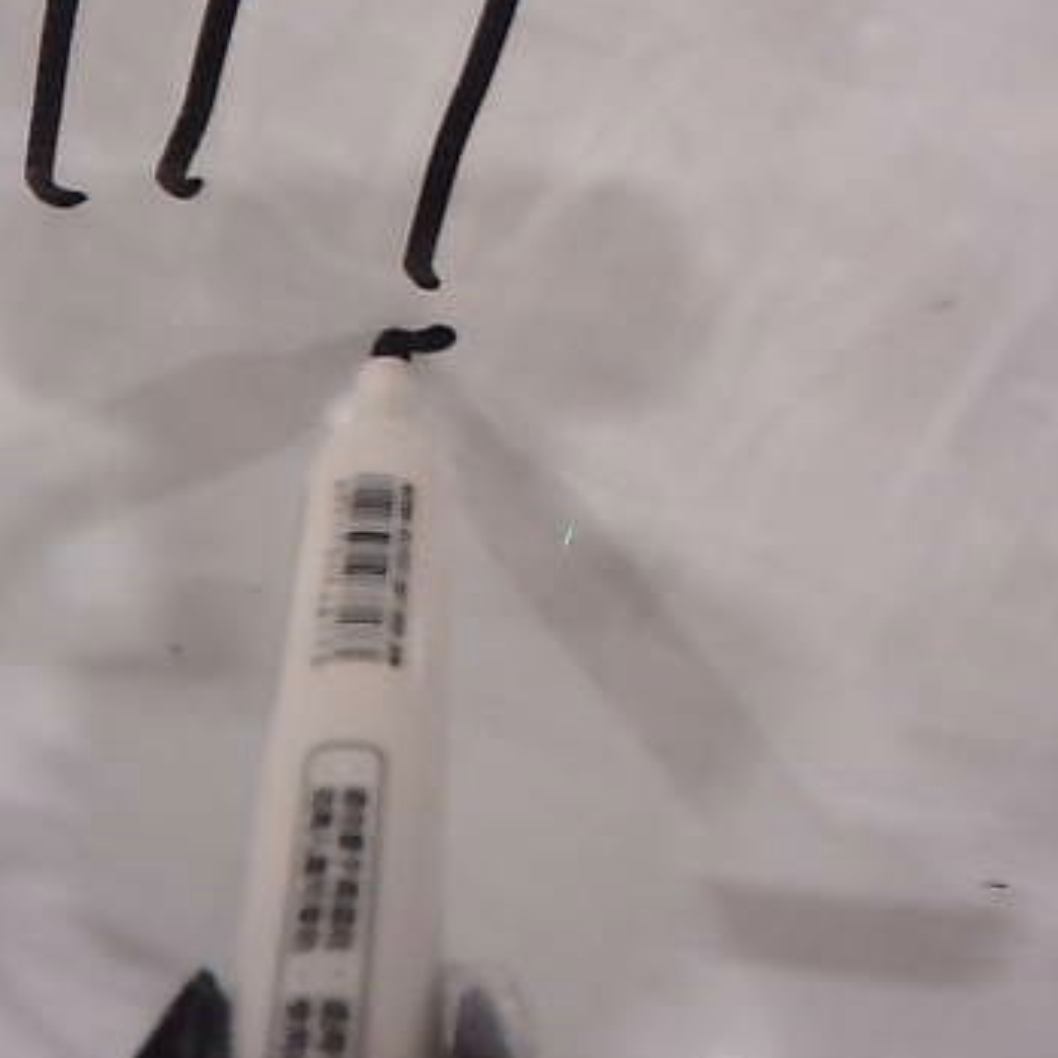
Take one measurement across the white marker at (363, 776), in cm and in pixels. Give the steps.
Real span ≈ 1.5 cm
Endpoints: (262, 771), (441, 780)
Span in the image = √((441 - 262)² + (780 - 771)²) = 179 px
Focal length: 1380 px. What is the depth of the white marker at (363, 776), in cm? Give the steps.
Distance from the camera = focal length · real span / span in the image = 1380 · 1.5 / 179 = 11.6 cm
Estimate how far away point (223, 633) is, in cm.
19.0
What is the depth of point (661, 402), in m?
0.16
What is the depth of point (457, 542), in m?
0.17
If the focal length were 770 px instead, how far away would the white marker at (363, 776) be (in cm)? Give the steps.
Distance from the camera = focal length · real span / span in the image = 770 · 1.5 / 179 = 6.5 cm
